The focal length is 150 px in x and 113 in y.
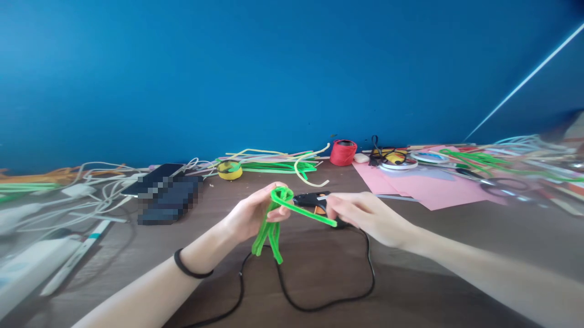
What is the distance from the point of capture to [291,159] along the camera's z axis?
456mm

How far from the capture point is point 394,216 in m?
0.159

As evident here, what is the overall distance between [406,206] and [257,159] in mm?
402

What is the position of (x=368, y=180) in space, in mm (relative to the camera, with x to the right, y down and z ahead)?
(217, 52, 386)

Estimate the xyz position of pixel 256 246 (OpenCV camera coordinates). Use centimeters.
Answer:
(-4.3, 15.4, 20.8)

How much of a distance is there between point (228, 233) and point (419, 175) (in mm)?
488

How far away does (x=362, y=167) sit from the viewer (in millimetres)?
442

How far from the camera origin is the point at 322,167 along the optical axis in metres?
0.454

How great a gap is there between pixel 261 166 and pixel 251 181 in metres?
0.075

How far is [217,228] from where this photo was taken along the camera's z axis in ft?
0.633

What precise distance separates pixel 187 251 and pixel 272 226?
10.8 cm

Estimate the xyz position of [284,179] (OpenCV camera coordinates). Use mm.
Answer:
(-8, 52, 409)

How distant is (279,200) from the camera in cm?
17.1

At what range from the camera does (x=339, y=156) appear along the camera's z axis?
0.431 m

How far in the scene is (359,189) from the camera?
356 mm

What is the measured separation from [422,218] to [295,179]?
281mm

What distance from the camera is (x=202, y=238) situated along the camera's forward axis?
7.35 inches
